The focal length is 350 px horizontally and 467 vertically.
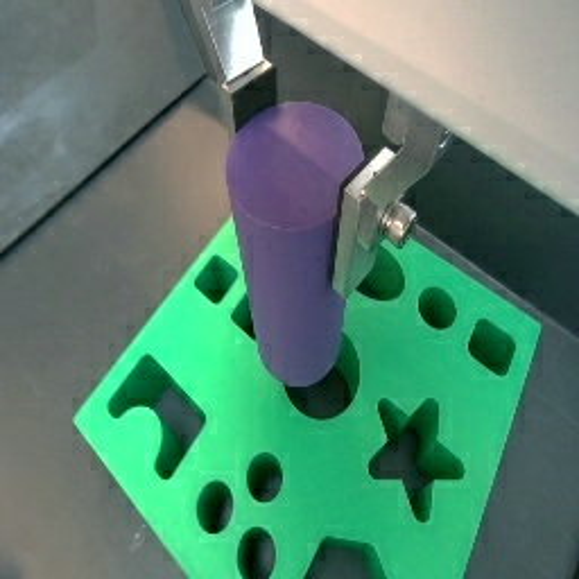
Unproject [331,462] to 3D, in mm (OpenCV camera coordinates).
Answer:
(29, 79, 214)

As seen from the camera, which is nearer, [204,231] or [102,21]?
[204,231]

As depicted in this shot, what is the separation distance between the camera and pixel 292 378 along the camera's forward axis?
0.189 m

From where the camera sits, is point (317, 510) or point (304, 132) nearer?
point (304, 132)

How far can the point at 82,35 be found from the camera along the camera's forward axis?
39.1cm

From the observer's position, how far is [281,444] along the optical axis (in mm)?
220

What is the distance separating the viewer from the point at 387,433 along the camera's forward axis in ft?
0.827

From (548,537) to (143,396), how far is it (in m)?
0.292

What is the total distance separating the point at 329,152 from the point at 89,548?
0.262 meters

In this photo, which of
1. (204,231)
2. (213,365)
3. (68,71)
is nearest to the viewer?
(213,365)

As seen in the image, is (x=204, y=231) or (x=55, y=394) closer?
(x=55, y=394)

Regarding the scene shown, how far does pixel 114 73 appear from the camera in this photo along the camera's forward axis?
406 millimetres

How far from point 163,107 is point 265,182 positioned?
36.7 centimetres

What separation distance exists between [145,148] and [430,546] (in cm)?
40.0

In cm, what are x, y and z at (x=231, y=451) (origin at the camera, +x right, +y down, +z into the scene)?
(-3.2, 7.6, 22.0)

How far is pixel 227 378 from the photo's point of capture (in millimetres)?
239

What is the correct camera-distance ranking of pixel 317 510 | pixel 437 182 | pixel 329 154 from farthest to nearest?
pixel 437 182 → pixel 317 510 → pixel 329 154

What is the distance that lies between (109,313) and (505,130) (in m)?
0.330

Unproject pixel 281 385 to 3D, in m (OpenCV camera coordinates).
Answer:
(-0.001, 0.048, 0.235)

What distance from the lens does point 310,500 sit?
0.206m

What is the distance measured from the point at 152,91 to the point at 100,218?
13.9 centimetres

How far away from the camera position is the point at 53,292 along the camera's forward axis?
33.7 cm

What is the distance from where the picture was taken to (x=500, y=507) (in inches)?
9.55
